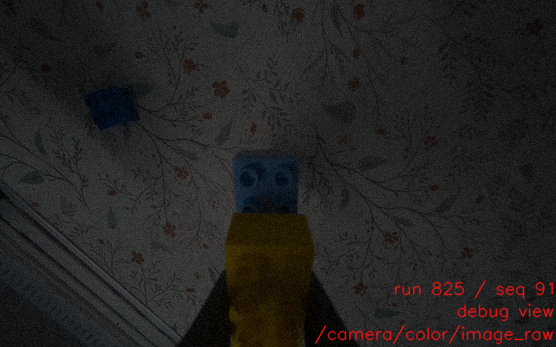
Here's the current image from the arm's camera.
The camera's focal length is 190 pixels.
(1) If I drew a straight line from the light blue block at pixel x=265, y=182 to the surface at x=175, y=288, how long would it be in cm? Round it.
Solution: 26 cm
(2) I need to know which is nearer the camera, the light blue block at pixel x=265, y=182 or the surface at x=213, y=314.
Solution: the surface at x=213, y=314
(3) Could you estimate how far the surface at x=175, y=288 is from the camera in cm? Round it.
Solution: 26 cm
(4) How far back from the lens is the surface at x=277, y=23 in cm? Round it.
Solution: 18 cm
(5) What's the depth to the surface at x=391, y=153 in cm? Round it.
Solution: 20 cm
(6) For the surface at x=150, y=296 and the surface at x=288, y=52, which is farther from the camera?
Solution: the surface at x=150, y=296
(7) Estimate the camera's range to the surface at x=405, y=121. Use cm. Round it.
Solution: 19 cm
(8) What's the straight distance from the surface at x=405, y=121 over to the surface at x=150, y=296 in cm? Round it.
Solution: 37 cm
